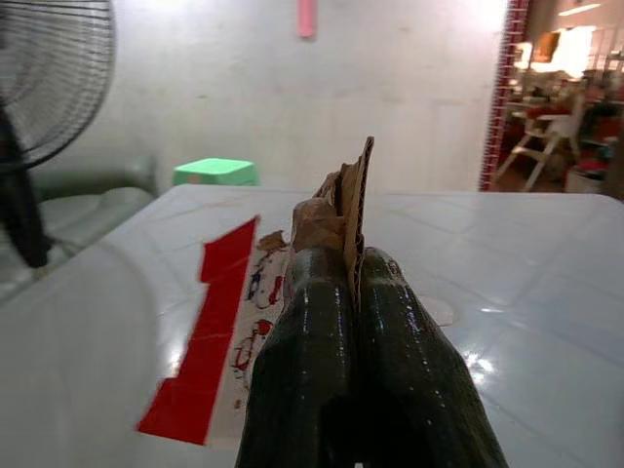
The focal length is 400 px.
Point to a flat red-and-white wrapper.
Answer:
(221, 329)

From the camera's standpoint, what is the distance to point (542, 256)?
0.441 m

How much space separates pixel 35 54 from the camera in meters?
0.534

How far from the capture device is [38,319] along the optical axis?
33.3cm

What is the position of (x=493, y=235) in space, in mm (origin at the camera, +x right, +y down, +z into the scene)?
(227, 2, 502)

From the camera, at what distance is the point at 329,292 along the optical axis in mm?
70

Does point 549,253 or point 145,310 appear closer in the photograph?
point 145,310

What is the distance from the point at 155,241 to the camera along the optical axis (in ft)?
1.607

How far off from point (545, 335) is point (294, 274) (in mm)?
295

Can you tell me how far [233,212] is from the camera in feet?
1.956

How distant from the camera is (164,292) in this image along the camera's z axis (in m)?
0.372

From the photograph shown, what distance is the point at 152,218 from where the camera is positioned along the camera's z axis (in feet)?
1.854

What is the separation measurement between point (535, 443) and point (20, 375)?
325 millimetres

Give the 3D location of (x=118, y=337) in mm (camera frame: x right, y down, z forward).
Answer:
(-153, 81, 308)

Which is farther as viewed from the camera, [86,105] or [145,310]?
[86,105]

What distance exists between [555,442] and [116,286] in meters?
0.370

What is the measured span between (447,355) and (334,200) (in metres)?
0.067
